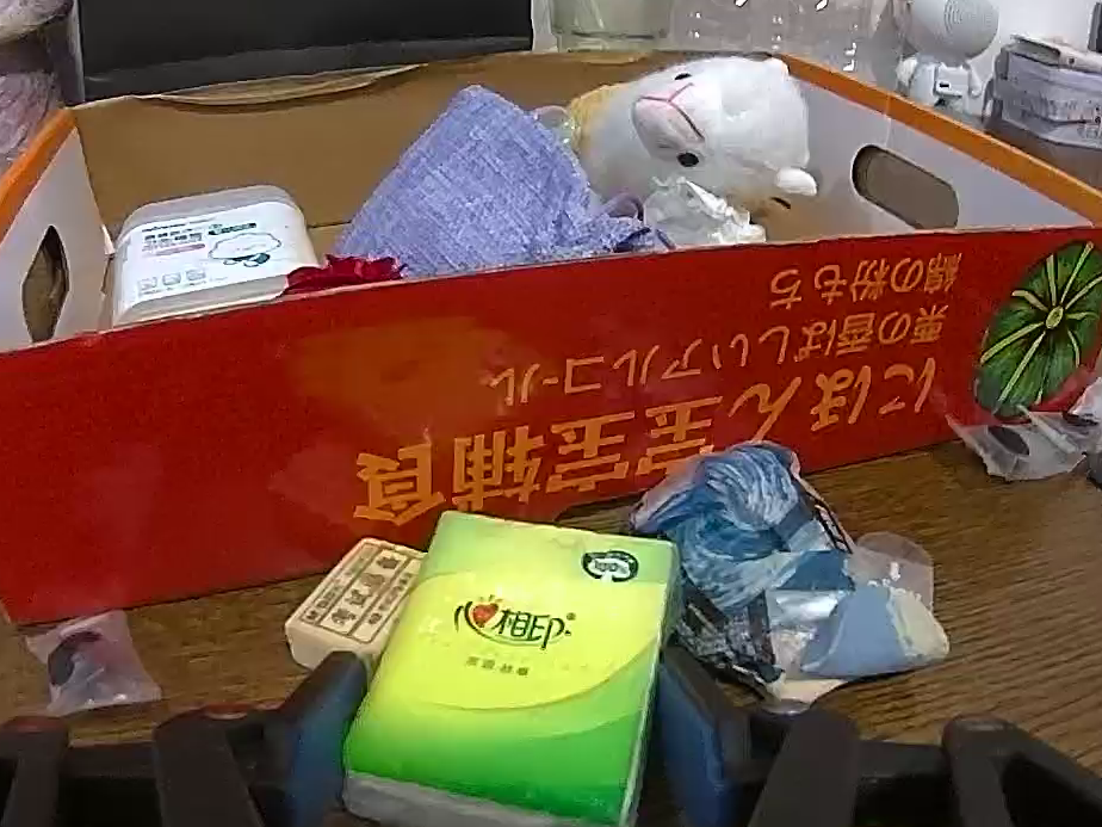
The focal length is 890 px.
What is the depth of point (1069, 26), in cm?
63.9
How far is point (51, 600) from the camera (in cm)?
18.1
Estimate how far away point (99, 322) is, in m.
0.309
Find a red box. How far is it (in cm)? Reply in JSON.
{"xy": [205, 451], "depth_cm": 17.1}
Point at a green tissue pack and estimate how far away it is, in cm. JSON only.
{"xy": [497, 732], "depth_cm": 13.3}
